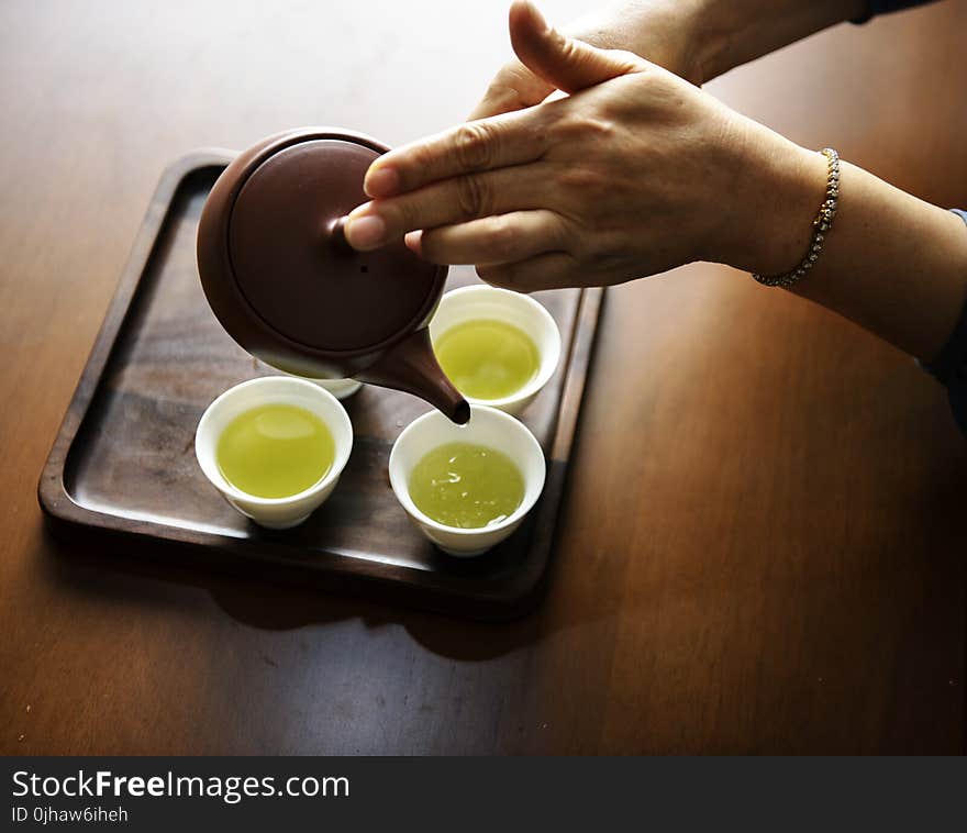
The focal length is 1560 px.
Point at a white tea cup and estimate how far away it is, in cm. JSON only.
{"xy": [274, 396], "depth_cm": 68.4}
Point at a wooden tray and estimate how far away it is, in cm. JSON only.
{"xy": [201, 362], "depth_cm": 72.2}
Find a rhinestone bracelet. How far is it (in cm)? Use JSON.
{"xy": [817, 226], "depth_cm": 64.6}
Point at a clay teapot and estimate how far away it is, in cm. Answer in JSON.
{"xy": [319, 270], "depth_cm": 58.0}
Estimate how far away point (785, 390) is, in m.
0.731
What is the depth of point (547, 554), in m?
0.672
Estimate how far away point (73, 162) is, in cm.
79.3
